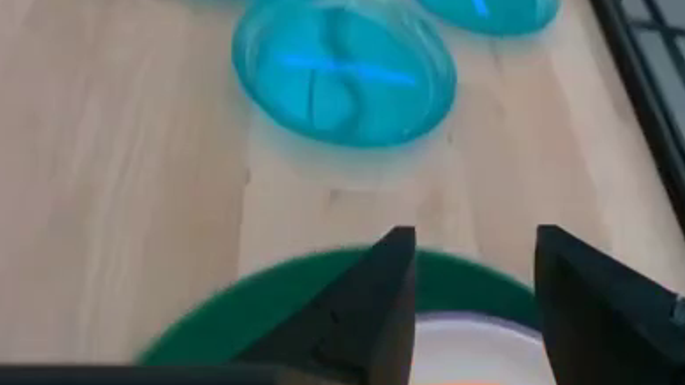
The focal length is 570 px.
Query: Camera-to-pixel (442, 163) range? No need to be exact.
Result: 37 centimeters
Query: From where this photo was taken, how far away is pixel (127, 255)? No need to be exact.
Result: 31 centimeters
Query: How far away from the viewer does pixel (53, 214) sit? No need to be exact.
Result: 31 centimeters
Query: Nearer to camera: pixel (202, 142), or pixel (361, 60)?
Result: Pixel (202, 142)
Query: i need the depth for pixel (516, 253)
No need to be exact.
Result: 35 centimeters
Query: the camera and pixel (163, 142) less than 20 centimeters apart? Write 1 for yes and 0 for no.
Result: 0
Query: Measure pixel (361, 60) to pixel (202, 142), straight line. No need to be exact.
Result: 13 centimeters
